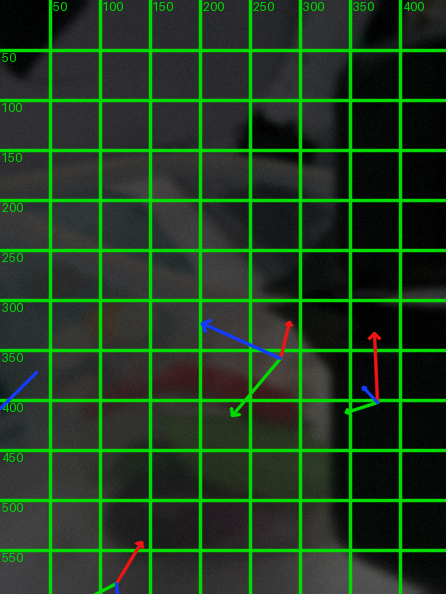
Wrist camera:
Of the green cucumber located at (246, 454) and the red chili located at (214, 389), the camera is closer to the green cucumber.
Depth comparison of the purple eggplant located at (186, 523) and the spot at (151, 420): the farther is the spot at (151, 420).
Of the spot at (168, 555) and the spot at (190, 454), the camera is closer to the spot at (168, 555).
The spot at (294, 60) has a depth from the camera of 369mm.
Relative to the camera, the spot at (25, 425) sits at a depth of 323mm.
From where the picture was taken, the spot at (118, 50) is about 549mm away.
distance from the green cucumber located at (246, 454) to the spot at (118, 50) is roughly 585mm
